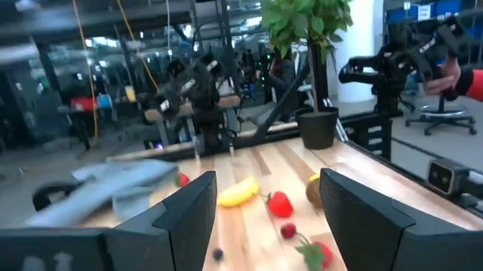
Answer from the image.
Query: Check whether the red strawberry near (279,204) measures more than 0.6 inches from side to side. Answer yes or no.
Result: yes
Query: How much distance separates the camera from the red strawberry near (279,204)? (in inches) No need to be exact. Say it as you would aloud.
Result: sixteen inches
